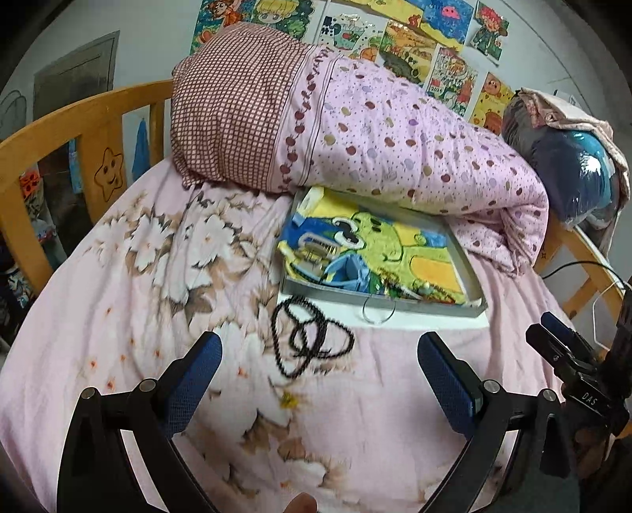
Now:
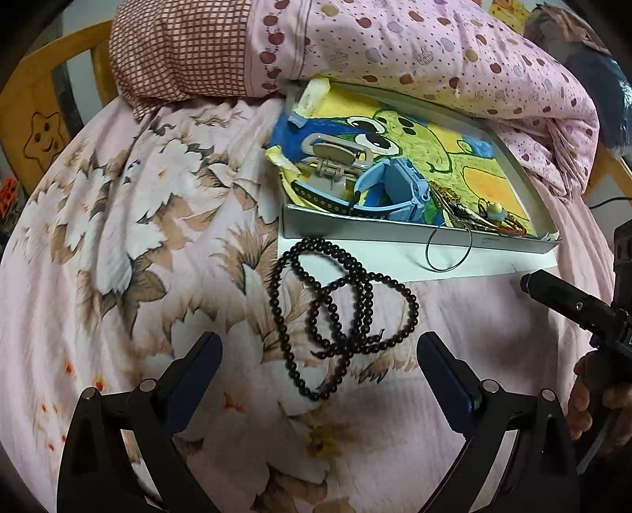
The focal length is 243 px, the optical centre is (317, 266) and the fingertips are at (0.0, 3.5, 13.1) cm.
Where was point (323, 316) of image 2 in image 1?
[298, 337]
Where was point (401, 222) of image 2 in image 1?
[349, 292]
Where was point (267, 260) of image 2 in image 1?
[271, 304]
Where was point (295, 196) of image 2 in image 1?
[291, 272]
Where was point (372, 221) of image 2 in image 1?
[331, 291]
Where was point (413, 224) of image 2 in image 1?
[355, 294]
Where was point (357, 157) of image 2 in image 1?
[330, 251]
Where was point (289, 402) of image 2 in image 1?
[274, 377]
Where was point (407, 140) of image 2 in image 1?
[372, 237]
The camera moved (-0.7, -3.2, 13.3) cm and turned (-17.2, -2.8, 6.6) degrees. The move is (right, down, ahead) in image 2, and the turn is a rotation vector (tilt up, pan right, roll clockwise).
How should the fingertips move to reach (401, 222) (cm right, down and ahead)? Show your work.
Same point in image 1: (349, 292)
Lens distortion: too large to triangulate
Depth ≈ 16.0 cm
Right of the camera ≈ 5.9 cm
Down from the camera ≈ -3.1 cm
From the fingertips = (right, down, depth) - fingertips = (5.9, -3.1, 16.0) - (0.0, 3.5, 13.1) = (5.9, -6.6, 2.9) cm
Between the fingers? no
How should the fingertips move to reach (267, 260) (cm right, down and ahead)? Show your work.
Same point in image 1: (271, 304)
Lens distortion: too large to triangulate
Depth ≈ 16.2 cm
Right of the camera = (x - centre x) × depth / focal length = (267 - 317) × 16.2 / 243 = -3.3 cm
Down from the camera = (y - centre y) × depth / focal length = (260 - 266) × 16.2 / 243 = -0.4 cm
From the fingertips = (right, down, depth) - fingertips = (-3.3, -0.4, 16.2) - (0.0, 3.5, 13.1) = (-3.3, -3.9, 3.1) cm
Between the fingers? no
